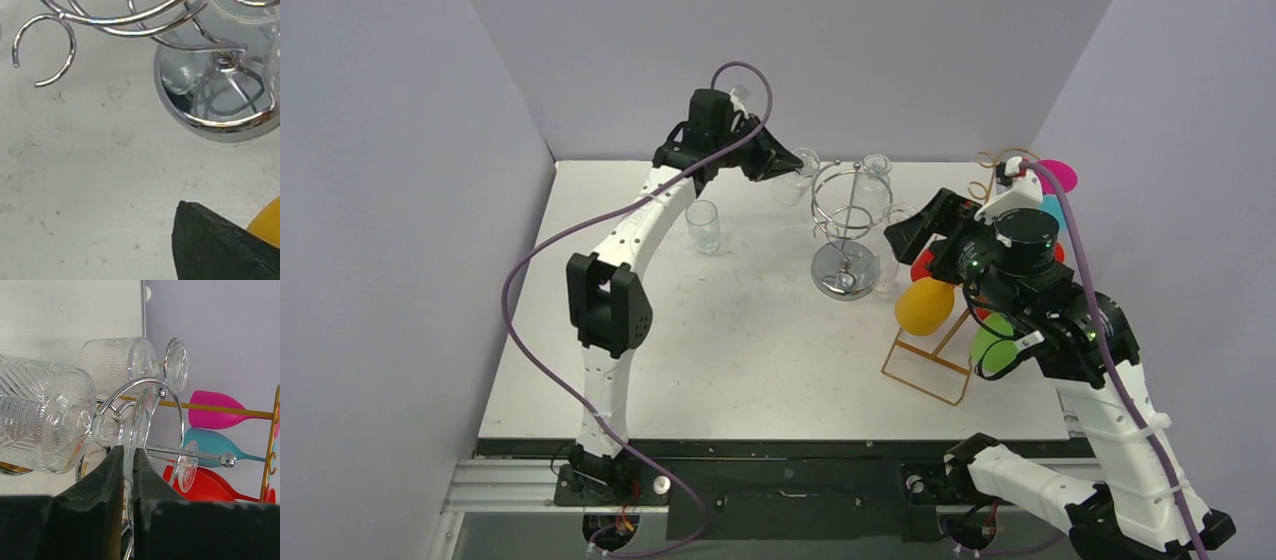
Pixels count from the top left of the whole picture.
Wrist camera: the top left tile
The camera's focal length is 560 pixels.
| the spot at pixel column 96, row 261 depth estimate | 55 cm |
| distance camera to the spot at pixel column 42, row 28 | 64 cm |
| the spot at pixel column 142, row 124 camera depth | 57 cm |
